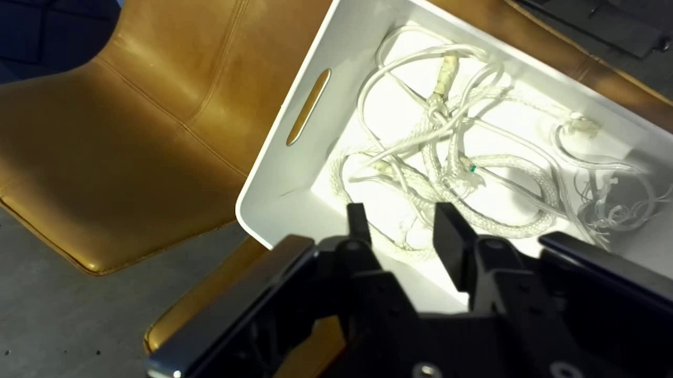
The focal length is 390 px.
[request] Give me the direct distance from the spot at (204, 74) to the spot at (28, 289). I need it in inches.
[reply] 15.1 inches
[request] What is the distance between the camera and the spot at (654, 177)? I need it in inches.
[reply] 16.1 inches
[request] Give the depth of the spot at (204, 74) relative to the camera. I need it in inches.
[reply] 24.7 inches
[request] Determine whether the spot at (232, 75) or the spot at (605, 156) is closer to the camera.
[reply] The spot at (605, 156)
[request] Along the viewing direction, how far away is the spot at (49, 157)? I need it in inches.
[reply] 19.3 inches
